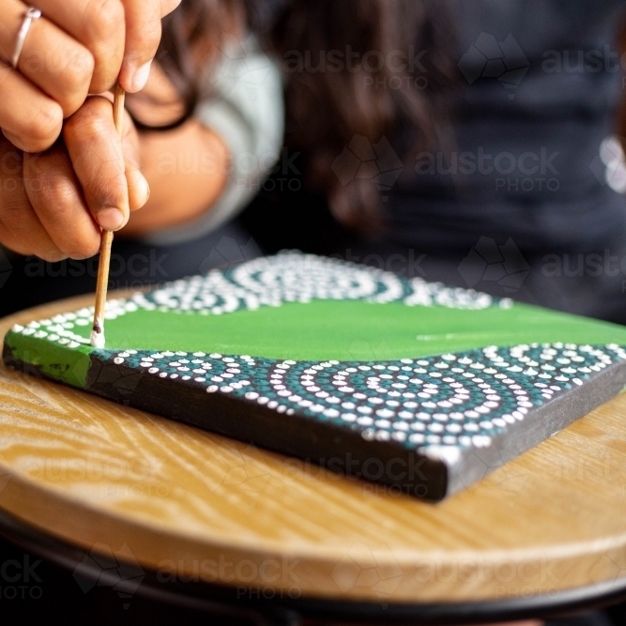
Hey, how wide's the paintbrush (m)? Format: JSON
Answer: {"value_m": 0.005}
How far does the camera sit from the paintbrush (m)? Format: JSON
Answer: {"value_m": 0.491}
